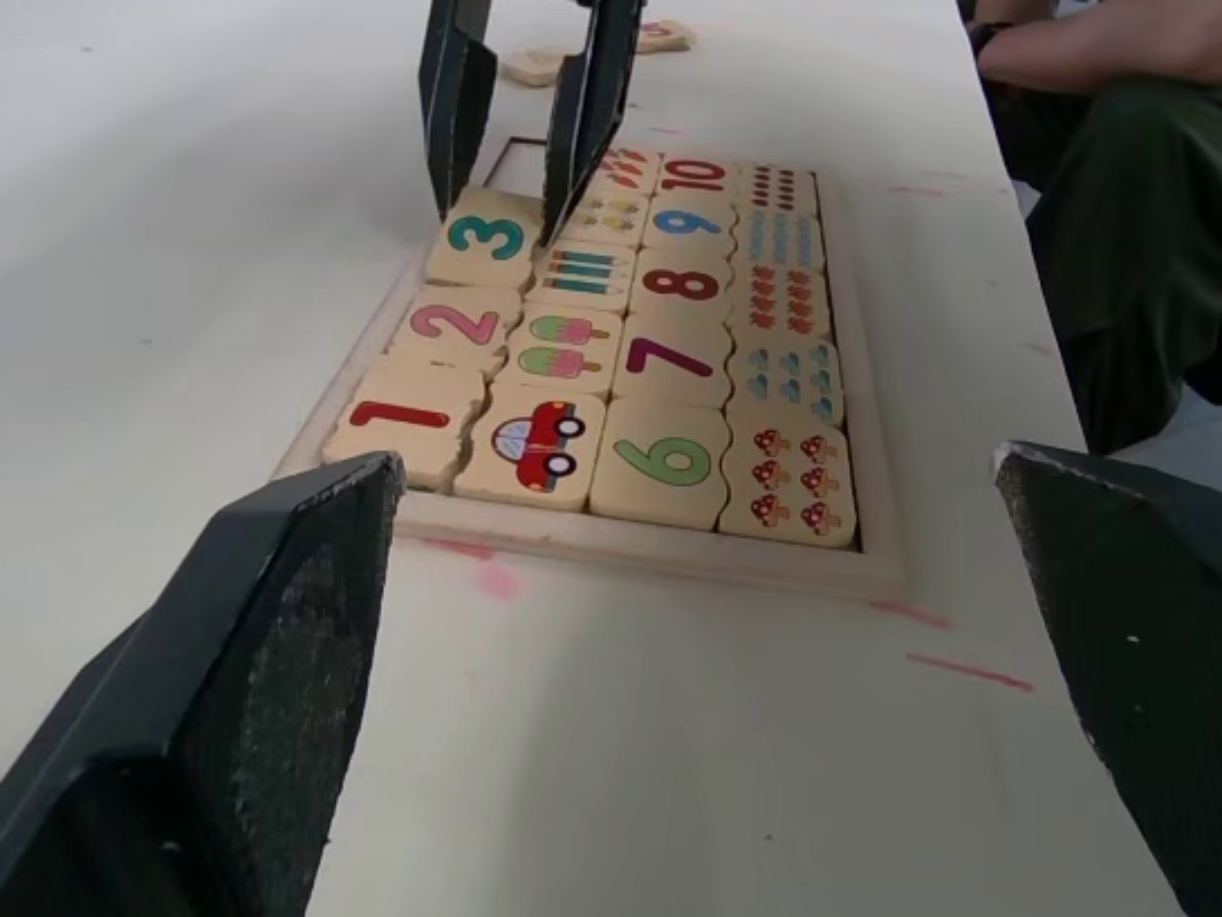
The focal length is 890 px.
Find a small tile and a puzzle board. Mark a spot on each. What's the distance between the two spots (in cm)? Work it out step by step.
Small tile: pixel (660, 458), depth ≈ 19.6 cm
Puzzle board: pixel (671, 413), depth ≈ 20.8 cm
Offset across the image ≈ 1.0 cm
Depth offset = 20.8 - 19.6 = 1.2 cm
Total distance = √(offset across the image² + depth offset²) = √(1.0² + 1.2²) = 1.6 cm
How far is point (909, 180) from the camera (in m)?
0.336
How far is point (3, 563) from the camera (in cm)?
16.1
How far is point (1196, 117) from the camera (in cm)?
75.5
